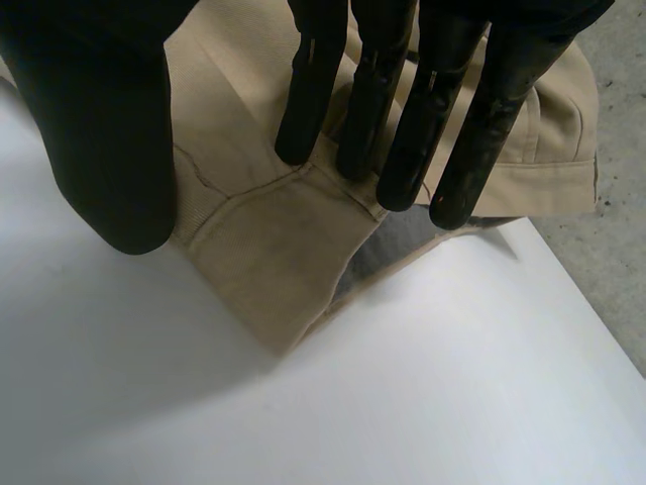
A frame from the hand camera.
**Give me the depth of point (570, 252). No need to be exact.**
19 inches.

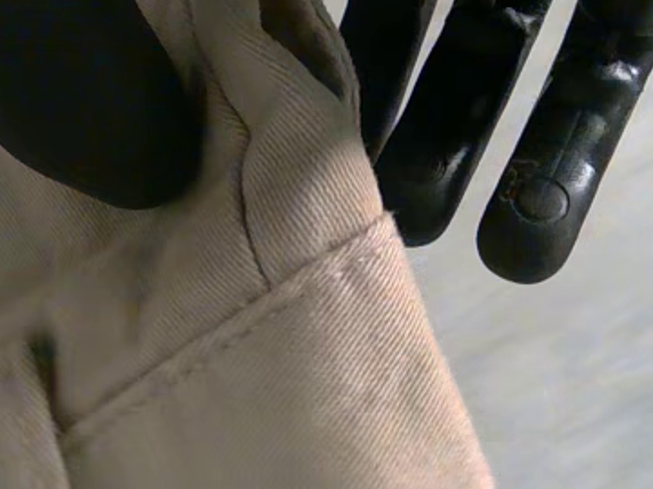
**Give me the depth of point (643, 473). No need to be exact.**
23 inches.

